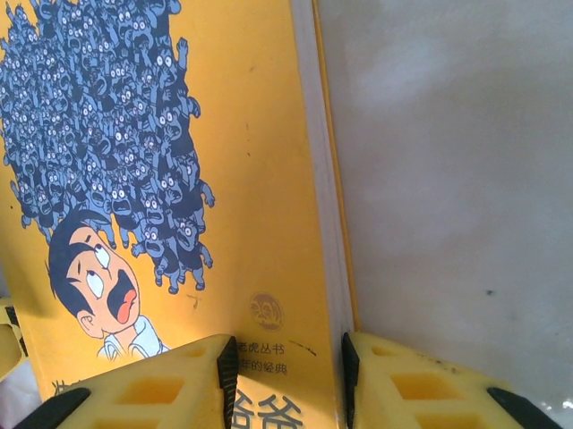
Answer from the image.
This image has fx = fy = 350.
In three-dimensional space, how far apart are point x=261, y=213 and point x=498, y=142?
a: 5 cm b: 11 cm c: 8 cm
a: 5 cm

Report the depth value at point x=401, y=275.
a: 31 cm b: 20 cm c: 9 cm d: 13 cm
c: 9 cm

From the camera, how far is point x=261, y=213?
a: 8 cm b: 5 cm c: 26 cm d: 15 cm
a: 8 cm

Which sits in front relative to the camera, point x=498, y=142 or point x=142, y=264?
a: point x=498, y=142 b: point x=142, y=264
a: point x=498, y=142

